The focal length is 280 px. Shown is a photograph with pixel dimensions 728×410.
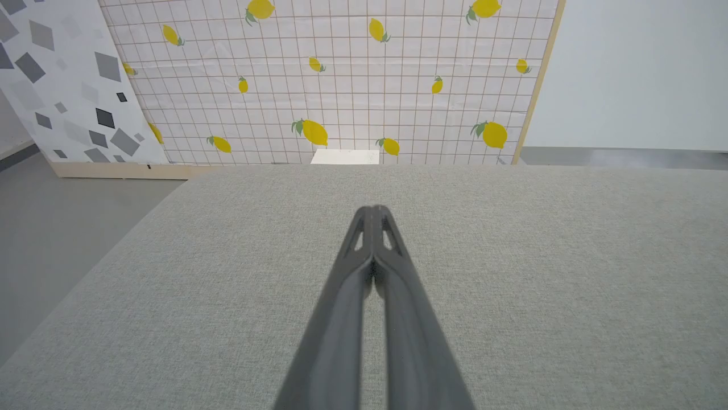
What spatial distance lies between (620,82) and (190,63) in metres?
1.444

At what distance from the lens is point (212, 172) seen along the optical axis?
464mm

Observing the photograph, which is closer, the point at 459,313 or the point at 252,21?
the point at 459,313

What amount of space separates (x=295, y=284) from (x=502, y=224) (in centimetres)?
22.8

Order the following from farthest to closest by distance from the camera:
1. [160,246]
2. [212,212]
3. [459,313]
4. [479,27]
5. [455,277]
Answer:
[479,27] > [212,212] > [160,246] > [455,277] > [459,313]

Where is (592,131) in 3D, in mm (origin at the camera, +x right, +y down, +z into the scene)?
(894, -238, 1046)

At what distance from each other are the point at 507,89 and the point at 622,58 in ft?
1.573

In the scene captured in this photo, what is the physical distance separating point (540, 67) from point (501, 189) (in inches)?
24.90

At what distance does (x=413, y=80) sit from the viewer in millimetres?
820

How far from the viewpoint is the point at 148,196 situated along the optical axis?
102.6cm

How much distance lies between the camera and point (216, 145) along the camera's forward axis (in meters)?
0.987

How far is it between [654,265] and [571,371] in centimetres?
16.0

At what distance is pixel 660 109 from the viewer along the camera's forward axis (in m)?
0.977

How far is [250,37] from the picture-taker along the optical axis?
0.774 meters

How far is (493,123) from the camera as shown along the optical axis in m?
0.880

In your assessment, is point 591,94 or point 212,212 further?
point 591,94

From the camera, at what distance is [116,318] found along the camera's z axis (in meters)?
0.230

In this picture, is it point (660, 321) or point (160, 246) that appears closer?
point (660, 321)

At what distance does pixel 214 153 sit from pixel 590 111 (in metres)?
1.403

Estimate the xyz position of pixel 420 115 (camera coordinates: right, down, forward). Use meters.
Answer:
(0.181, -0.249, 0.879)

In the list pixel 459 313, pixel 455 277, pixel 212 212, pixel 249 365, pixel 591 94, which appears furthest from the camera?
pixel 591 94

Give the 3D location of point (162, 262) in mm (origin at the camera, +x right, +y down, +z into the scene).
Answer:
(-210, 73, 283)

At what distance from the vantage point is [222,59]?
0.813 metres
